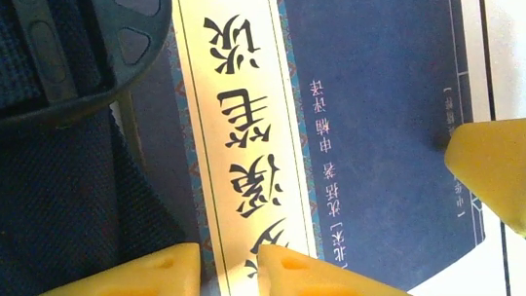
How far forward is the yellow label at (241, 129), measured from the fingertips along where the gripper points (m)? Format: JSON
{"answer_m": 0.021}
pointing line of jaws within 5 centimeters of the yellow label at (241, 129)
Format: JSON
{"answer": true}
